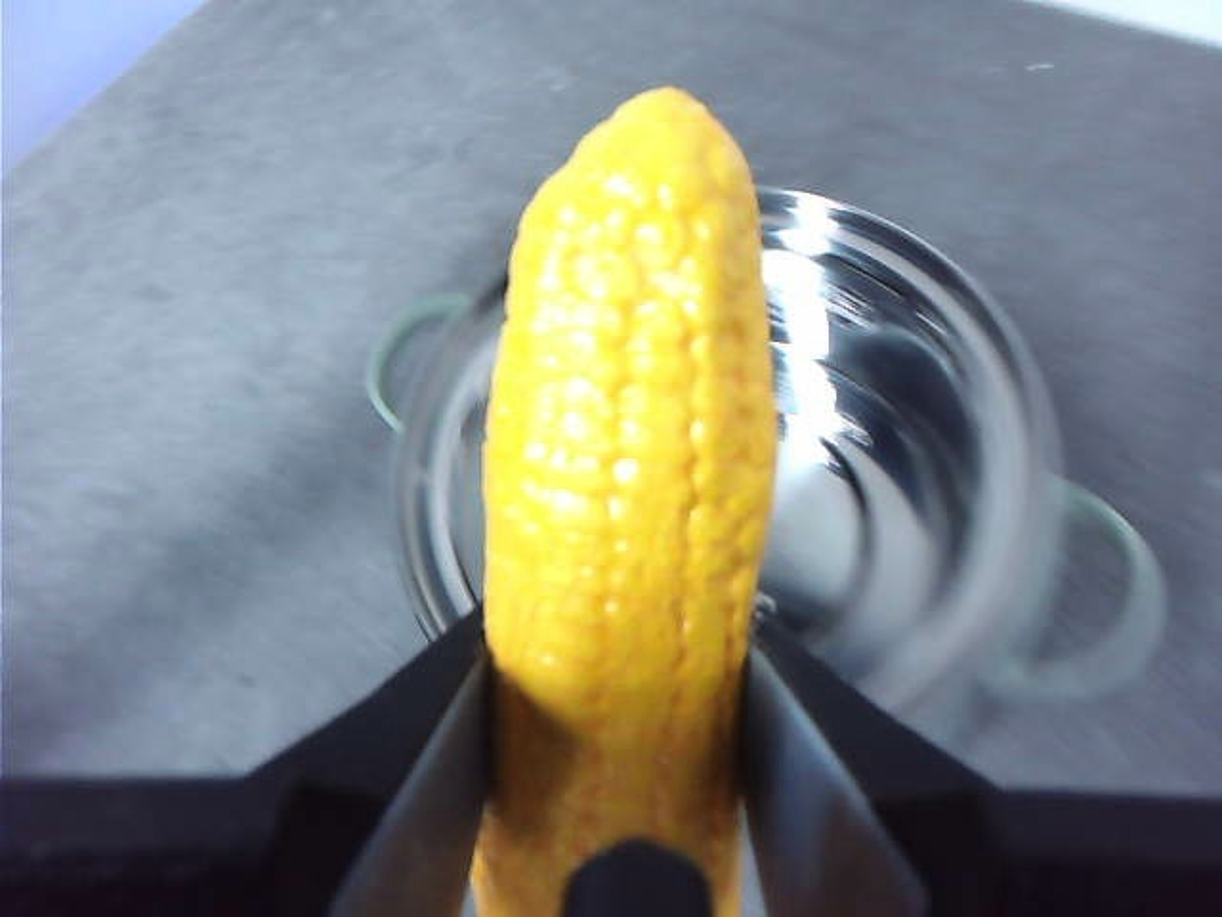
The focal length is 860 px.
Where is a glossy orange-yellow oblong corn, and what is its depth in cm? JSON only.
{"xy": [629, 442], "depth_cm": 9.5}
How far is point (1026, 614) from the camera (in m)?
0.276
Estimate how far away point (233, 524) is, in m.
0.496
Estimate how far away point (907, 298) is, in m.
0.328
